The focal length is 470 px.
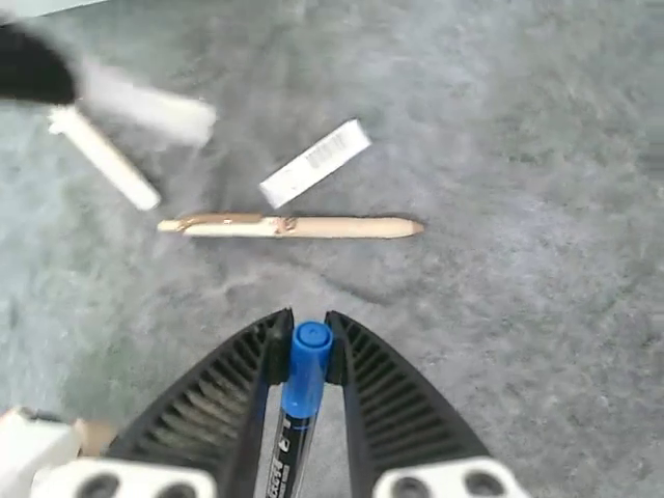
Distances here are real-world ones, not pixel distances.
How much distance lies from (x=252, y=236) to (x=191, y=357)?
8.4 centimetres

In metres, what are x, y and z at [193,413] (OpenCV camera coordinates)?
(-0.029, 0.032, 0.091)

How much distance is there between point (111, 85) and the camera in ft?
0.849

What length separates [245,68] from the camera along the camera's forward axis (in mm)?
250

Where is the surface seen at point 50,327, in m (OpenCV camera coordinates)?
(-0.178, 0.048, 0.287)

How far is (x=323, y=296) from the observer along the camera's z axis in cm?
26.6

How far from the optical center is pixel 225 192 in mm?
262

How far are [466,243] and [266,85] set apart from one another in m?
0.137

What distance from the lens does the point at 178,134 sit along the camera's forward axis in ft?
0.851

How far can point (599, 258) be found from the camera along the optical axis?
24.8 cm

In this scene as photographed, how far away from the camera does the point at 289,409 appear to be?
13.0cm

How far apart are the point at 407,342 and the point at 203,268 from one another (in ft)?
0.408

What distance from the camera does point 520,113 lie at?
0.240m

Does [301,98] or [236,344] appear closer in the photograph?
[236,344]

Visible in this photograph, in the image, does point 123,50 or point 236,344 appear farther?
point 123,50

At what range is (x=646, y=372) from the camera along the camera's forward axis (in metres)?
0.254

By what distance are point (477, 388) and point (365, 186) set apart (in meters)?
0.131

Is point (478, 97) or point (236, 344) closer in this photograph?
point (236, 344)

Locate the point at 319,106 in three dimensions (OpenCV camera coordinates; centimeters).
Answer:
(-1.2, -7.6, 25.0)

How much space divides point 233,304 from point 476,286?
5.44 inches

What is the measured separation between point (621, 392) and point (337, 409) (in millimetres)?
158
